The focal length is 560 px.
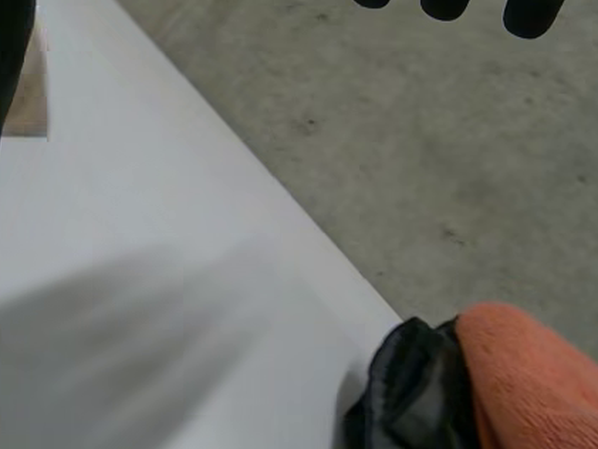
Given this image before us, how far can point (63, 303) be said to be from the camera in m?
0.25

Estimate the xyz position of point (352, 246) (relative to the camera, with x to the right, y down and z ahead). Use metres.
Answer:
(0.063, 0.026, 0.668)

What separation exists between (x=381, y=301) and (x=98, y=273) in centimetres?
41.2

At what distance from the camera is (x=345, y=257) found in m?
0.67

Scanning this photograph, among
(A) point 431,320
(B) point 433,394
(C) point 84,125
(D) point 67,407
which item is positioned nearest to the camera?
(D) point 67,407

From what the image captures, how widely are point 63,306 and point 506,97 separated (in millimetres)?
507

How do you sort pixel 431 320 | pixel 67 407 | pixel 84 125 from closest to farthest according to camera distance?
pixel 67 407 < pixel 84 125 < pixel 431 320

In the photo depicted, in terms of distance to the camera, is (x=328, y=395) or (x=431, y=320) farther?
(x=431, y=320)

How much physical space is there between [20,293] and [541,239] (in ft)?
1.76

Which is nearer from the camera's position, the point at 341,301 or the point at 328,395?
the point at 328,395

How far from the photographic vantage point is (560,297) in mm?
622

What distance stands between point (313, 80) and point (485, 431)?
0.47 m

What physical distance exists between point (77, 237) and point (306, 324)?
0.675 ft

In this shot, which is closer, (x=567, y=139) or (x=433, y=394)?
(x=433, y=394)

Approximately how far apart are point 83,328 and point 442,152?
470 millimetres

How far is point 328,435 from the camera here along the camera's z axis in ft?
1.15

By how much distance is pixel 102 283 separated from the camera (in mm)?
285

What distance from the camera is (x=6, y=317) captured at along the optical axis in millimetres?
224

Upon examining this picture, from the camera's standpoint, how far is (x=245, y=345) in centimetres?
35.0

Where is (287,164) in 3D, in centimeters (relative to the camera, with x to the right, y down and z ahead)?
(-1.4, -7.3, 67.0)

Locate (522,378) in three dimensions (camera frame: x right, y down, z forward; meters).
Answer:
(0.099, 0.069, 0.257)

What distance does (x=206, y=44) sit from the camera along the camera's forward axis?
66.9 centimetres

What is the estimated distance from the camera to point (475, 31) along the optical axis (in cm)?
59.5
